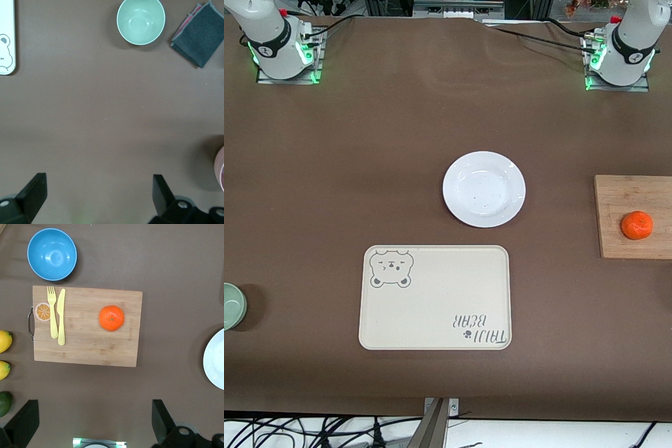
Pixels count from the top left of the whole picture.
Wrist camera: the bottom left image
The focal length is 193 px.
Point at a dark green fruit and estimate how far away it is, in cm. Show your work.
Pixel: (1, 404)
Edges: (1, 392), (1, 417)
Size in pixels = 417 - 392 = 25 px
True size ≈ 8.0 cm
Depth = focal length × true size / size in pixels = 193 × 8.0 / 25 = 61.8 cm
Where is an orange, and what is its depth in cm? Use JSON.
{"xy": [111, 318], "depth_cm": 53.0}
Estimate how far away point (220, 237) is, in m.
0.551
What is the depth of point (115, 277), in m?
0.578
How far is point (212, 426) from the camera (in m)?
0.667
